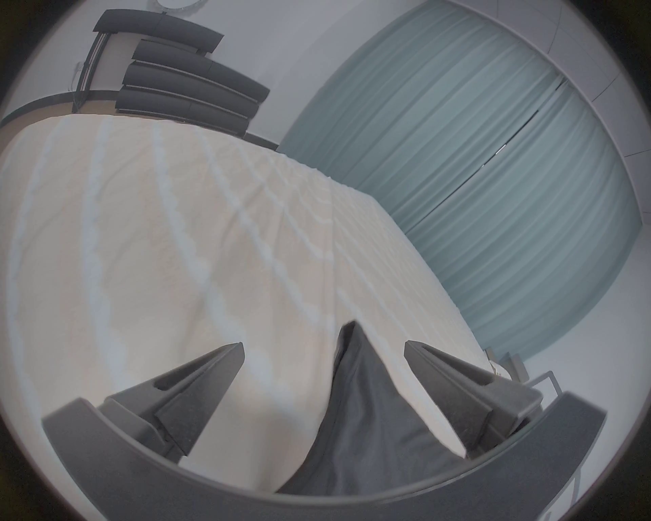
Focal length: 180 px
Is the spot at pixel column 352, row 201 out past 100 centimetres from the camera? Answer yes or no. No
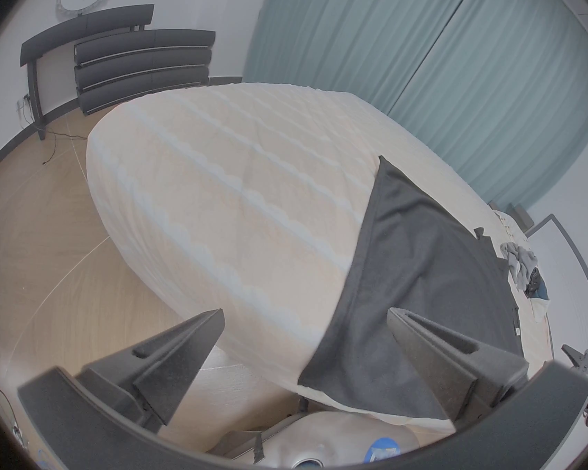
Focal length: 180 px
Is the spot at pixel column 311, row 243 out past 10 centimetres from the camera? Answer yes or no. Yes
